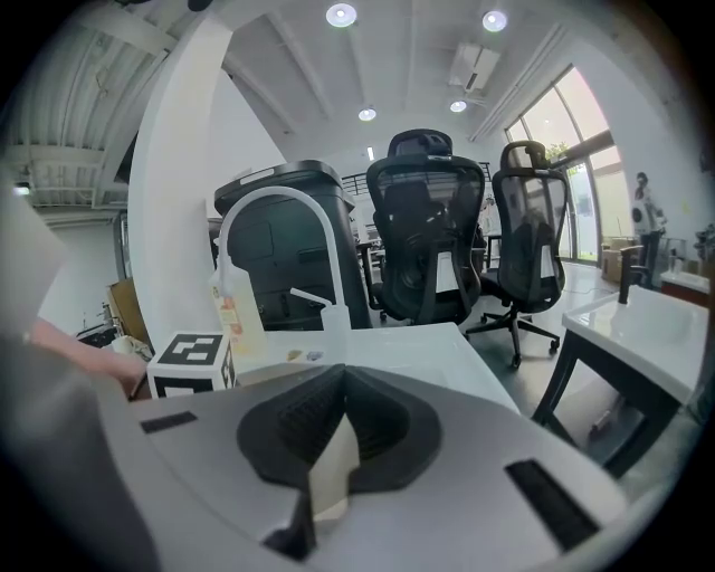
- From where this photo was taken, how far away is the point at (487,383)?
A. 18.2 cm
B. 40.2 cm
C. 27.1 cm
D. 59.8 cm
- A. 18.2 cm
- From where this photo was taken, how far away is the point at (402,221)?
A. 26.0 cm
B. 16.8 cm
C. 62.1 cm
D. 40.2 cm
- C. 62.1 cm
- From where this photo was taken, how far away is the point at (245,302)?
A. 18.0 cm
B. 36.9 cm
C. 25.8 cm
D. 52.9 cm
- B. 36.9 cm
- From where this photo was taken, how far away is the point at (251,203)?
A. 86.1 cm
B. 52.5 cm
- B. 52.5 cm
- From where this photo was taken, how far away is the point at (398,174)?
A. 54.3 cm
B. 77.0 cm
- A. 54.3 cm
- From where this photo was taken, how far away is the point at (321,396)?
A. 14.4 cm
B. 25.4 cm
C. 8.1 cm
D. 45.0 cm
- C. 8.1 cm
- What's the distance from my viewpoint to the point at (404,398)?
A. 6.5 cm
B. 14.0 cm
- A. 6.5 cm
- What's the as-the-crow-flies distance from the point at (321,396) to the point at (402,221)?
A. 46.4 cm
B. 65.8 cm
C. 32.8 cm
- B. 65.8 cm
